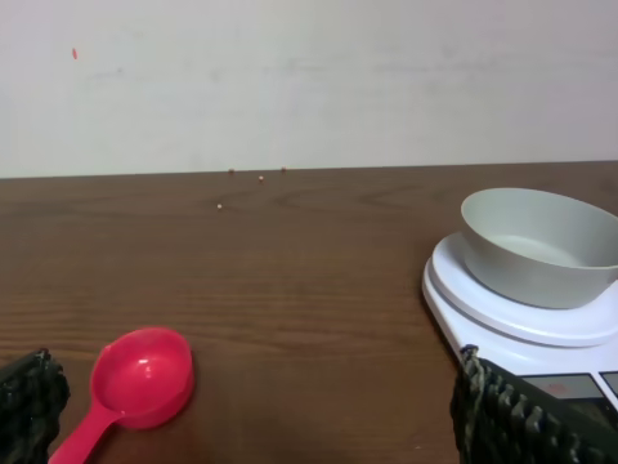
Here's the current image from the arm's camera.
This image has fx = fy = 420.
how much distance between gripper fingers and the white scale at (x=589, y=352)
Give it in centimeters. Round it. 29 centimeters.
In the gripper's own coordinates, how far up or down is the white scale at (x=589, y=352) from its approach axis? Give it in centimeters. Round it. 12 centimeters down.
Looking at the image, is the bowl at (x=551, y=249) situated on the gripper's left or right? Right.
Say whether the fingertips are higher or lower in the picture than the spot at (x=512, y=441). Higher.
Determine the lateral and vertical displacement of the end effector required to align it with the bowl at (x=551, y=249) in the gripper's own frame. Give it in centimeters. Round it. 24 centimeters right / 9 centimeters down.
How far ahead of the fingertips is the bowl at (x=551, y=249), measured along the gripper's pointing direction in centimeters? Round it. 24 centimeters.
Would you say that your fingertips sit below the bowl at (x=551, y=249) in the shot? Yes.
